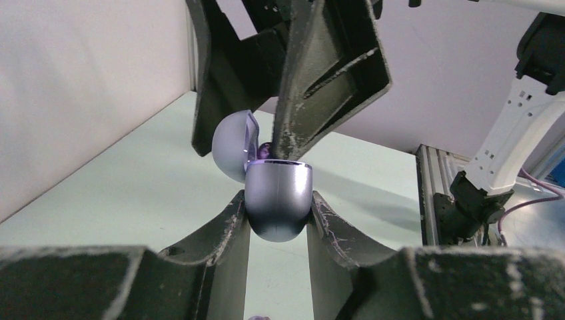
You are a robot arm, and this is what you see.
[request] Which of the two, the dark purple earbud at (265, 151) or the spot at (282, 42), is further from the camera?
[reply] spot at (282, 42)
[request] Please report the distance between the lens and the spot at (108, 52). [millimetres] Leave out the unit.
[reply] 585
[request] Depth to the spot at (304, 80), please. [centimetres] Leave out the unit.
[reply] 13.6
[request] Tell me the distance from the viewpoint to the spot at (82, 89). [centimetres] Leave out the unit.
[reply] 55.3
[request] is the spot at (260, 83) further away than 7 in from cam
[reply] Yes
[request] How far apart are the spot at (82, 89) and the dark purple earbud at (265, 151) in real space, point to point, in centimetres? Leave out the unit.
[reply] 59.5
